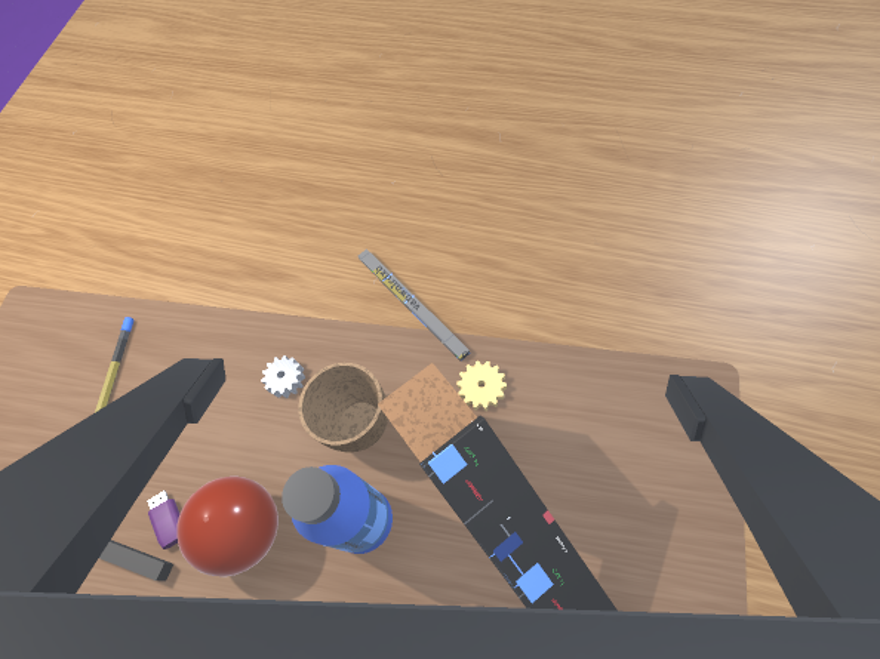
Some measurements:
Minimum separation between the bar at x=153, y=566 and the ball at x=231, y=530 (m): 0.029 meters
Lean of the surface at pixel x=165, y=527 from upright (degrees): 89°
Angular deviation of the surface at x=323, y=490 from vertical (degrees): 90°
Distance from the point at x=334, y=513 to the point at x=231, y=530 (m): 0.093 meters
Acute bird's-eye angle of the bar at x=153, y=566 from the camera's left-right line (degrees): 18°
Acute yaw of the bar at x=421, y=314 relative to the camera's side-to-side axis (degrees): 49°
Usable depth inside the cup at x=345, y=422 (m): 0.057 meters
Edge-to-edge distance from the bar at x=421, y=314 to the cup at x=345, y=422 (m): 0.068 meters
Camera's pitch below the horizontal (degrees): 65°
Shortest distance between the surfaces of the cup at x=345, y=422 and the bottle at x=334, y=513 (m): 0.019 meters
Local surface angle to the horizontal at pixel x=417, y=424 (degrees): 0°
